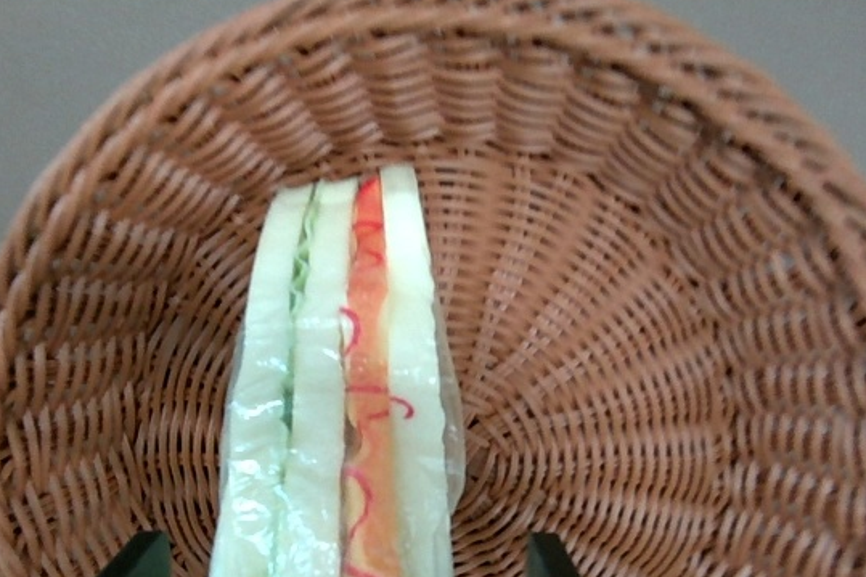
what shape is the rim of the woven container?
round
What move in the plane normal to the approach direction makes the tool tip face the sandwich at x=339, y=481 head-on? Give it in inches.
Slide 0.0 inches to the left and 1.1 inches up.
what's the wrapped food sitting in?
a brown wicker basket
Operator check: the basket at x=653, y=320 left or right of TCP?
Right, as far as I can tell.
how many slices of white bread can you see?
three
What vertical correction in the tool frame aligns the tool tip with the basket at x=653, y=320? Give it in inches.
A correction of 2.0 inches up.
